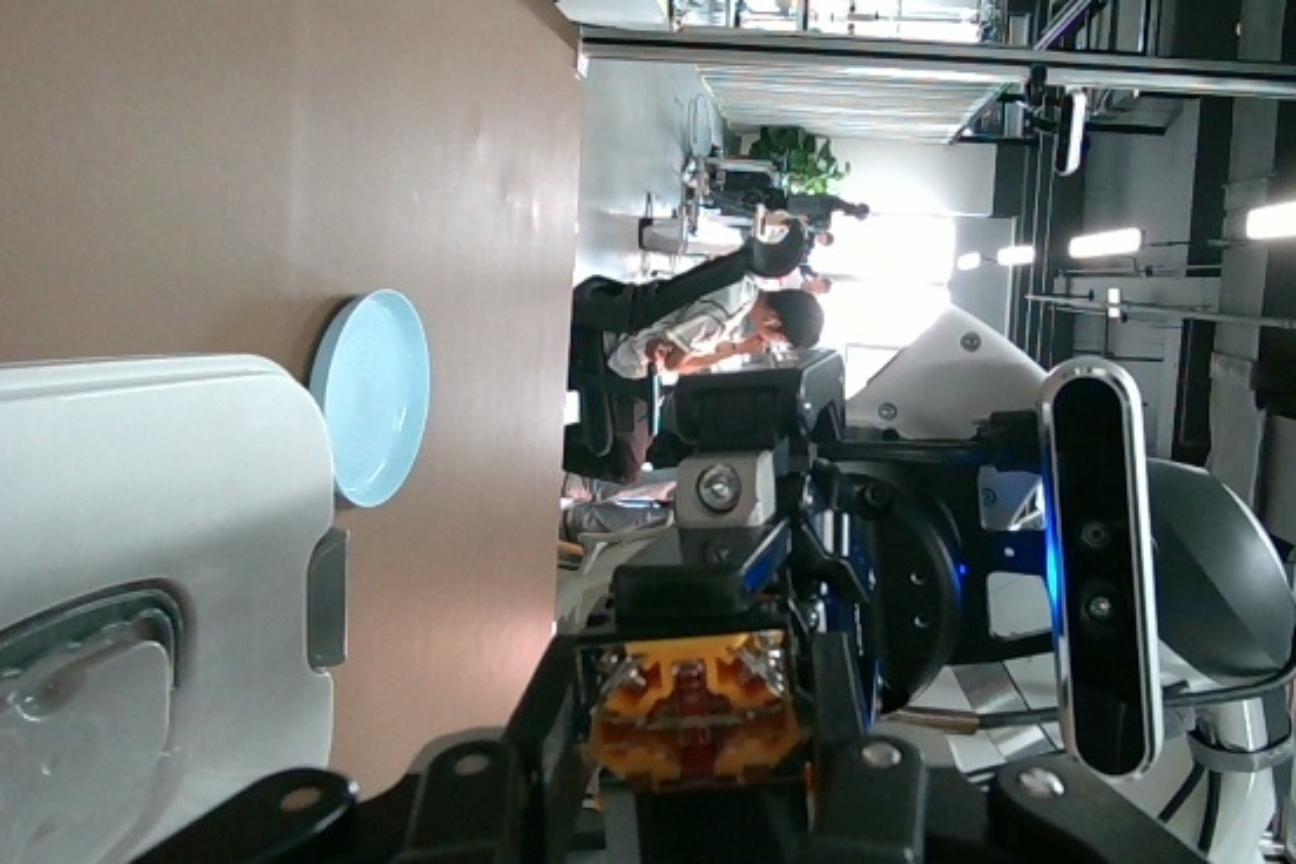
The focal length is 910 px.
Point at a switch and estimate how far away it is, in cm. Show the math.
Position in the image: (696, 707)
Opposite edges: (685, 637), (699, 782)
Apparent size = √((699 − 685)² + (782 − 637)²) = 146 px
Physical size ≈ 2.3 cm
Depth = focal length × physical size ÷ apparent size = 910 × 2.3 ÷ 146 = 14.3 cm
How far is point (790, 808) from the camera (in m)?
0.146
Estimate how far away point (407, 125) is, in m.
0.835
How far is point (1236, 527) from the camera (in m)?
0.364
